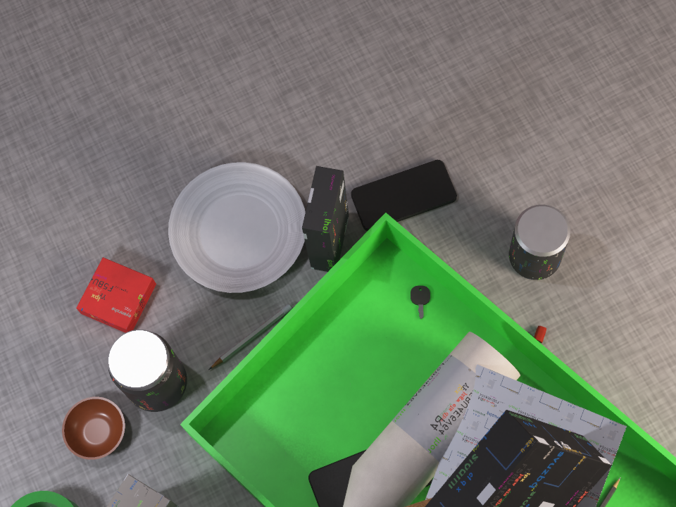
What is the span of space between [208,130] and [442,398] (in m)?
0.559

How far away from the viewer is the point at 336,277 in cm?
172.6

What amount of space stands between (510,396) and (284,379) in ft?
1.089

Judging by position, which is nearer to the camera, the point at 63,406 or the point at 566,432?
the point at 566,432

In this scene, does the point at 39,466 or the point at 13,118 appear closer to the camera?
the point at 39,466

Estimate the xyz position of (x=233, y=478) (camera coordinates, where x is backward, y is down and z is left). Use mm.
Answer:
(-1695, 304, 141)

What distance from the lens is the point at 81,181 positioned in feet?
6.071

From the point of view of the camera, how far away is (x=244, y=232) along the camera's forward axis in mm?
1806

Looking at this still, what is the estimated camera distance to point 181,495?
169.2cm

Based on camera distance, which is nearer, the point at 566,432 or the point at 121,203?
the point at 566,432

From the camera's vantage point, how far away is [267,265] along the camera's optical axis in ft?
5.846

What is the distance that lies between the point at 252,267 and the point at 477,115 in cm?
40.2

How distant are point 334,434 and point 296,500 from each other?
102mm

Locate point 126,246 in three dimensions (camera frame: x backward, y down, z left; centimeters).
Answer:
(-181.3, -1.0, 30.6)

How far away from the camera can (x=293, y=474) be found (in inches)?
66.52

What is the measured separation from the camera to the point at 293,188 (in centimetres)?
180.2

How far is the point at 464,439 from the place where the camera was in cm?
159.3
